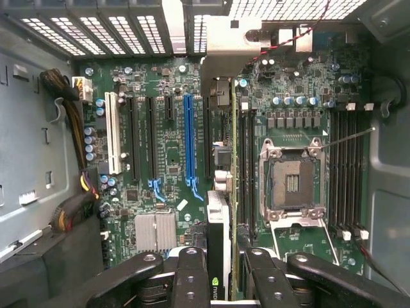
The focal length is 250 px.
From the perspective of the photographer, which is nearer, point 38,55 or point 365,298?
point 365,298

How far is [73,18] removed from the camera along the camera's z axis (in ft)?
0.578

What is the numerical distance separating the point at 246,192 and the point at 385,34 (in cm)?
19.9

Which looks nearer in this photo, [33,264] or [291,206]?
[33,264]

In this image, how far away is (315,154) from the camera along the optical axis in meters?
0.283

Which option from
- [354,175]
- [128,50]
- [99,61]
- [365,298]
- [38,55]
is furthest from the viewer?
[354,175]

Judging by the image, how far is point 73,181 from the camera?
26.4 centimetres

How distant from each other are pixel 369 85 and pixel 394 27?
3.32 inches

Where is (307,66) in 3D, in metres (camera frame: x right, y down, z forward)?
(0.115, -0.101, 0.280)

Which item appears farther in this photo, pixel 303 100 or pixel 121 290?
pixel 303 100

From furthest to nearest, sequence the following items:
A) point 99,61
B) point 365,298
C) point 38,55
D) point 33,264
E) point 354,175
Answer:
point 354,175 → point 99,61 → point 38,55 → point 33,264 → point 365,298

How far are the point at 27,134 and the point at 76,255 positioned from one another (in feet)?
0.349

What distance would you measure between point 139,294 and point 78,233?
0.152 meters

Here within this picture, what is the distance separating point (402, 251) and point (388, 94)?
0.162 meters

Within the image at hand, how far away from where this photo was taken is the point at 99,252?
0.855 ft

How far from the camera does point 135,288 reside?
0.092 m

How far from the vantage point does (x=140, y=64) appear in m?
0.273

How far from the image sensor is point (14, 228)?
0.579 ft

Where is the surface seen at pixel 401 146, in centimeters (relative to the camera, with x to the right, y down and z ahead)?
(20.0, -1.1, 25.3)

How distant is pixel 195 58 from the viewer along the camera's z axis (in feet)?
0.903

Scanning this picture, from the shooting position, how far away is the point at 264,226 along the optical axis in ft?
0.963

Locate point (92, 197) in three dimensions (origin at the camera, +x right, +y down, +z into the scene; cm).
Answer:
(-10.2, 3.6, 22.8)

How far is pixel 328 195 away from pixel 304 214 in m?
0.036
